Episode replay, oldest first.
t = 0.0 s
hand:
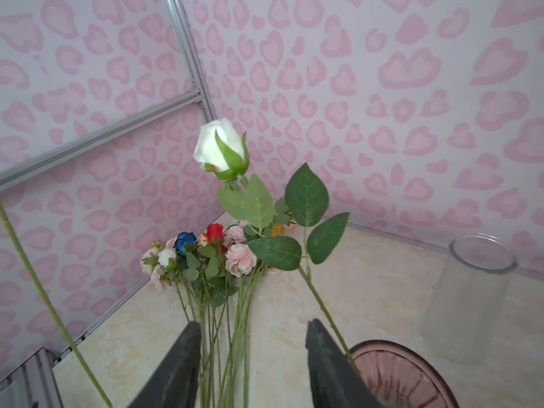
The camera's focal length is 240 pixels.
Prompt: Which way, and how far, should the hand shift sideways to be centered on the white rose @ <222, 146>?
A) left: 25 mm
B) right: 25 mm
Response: A

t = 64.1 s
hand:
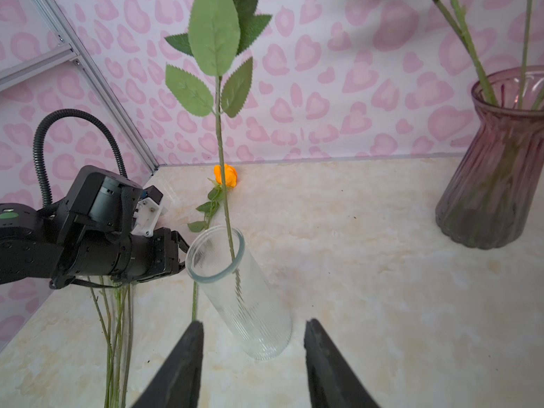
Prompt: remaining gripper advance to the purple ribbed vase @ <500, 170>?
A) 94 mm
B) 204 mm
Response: B

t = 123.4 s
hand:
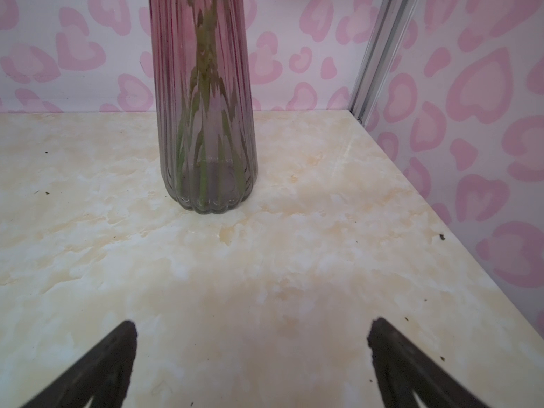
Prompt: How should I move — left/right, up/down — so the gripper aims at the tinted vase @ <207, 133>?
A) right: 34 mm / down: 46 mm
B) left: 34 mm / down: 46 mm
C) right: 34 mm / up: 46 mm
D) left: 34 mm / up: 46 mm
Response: D

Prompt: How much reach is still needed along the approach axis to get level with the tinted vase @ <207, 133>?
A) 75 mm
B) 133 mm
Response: B

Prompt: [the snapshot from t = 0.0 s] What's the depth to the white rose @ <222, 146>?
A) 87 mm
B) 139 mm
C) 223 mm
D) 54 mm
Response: C

